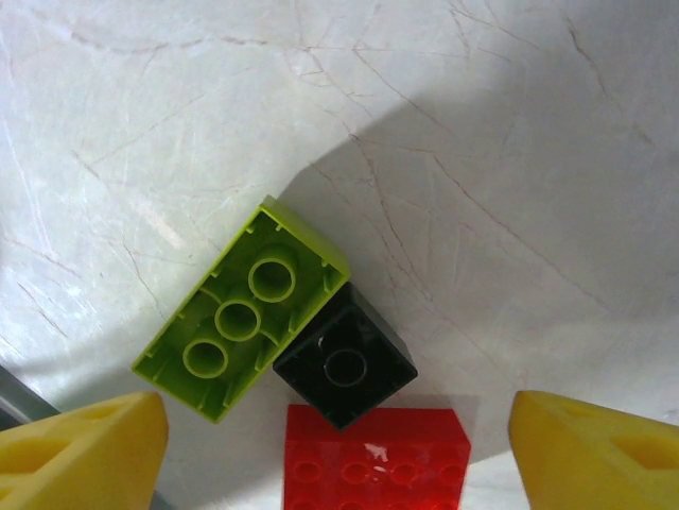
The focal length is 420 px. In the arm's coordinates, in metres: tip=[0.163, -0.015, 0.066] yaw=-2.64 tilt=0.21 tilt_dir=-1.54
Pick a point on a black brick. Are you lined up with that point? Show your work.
Black brick: at (345, 367)
Spot straight below the gripper: (325, 348)
Error right in the picture ~ 0.006 m
Error up in the picture ~ -0.008 m
Picture right, in the arm's axes = (cos(yaw), sin(yaw)) = (cos(-2.64), sin(-2.64)) = (-0.877, -0.481)
Picture up, in the arm's axes = (-sin(yaw), cos(yaw)) = (0.481, -0.877)
Move = error right * picture right + error up * picture up = 0.006 * (-0.877, -0.481) + (-0.008) * (0.481, -0.877) = (-0.009, 0.004) m
Target = tip + move = (0.163, -0.015) + (-0.009, 0.004) = (0.154, -0.011) m
Length of the move = sqrt((-0.009)**2 + 0.004**2) = 0.010 m
Lined up (within 0.02 m)? 0.010 < 0.02, so yes
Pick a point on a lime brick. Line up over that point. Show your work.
Lime brick: at (242, 312)
Spot straight below the gripper: (325, 348)
Error right in the picture ~ -0.025 m
Error up in the picture ~ 0.008 m
Picture right, in the arm's axes = (cos(yaw), sin(yaw)) = (cos(-2.64), sin(-2.64)) = (-0.877, -0.481)
Picture up, in the arm's axes = (-sin(yaw), cos(yaw)) = (0.481, -0.877)
Move = error right * picture right + error up * picture up = -0.025 * (-0.877, -0.481) + 0.008 * (0.481, -0.877) = (0.026, 0.005) m
Target = tip + move = (0.163, -0.015) + (0.026, 0.005) = (0.189, -0.010) m
Length of the move = sqrt(0.026**2 + 0.005**2) = 0.026 m
Lined up before moving (within 0.02 m)? 0.026 >= 0.02, so no
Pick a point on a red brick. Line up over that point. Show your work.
Red brick: at (377, 468)
Spot straight below the gripper: (325, 348)
Error right in the picture ~ 0.017 m
Error up in the picture ~ -0.047 m
Picture right, in the arm's axes = (cos(yaw), sin(yaw)) = (cos(-2.64), sin(-2.64)) = (-0.877, -0.481)
Picture up, in the arm's axes = (-sin(yaw), cos(yaw)) = (0.481, -0.877)
Move = error right * picture right + error up * picture up = 0.017 * (-0.877, -0.481) + (-0.047) * (0.481, -0.877) = (-0.038, 0.033) m
Target = tip + move = (0.163, -0.015) + (-0.038, 0.033) = (0.125, 0.018) m
Length of the move = sqrt((-0.038)**2 + 0.033**2) = 0.050 m
Lined up before moving (within 0.02 m)? 0.050 >= 0.02, so no
